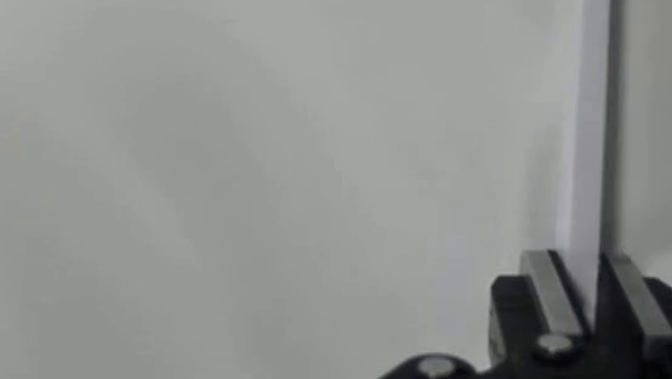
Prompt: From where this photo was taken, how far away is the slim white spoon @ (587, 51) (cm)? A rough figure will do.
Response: about 15 cm

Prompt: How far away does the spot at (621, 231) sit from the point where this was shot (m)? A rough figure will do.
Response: about 0.17 m

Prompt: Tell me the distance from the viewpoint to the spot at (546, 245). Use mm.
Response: about 168 mm

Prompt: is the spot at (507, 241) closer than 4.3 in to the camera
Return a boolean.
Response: false

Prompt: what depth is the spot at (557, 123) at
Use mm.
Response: about 161 mm

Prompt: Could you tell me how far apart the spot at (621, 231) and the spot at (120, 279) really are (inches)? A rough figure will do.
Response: about 4 in

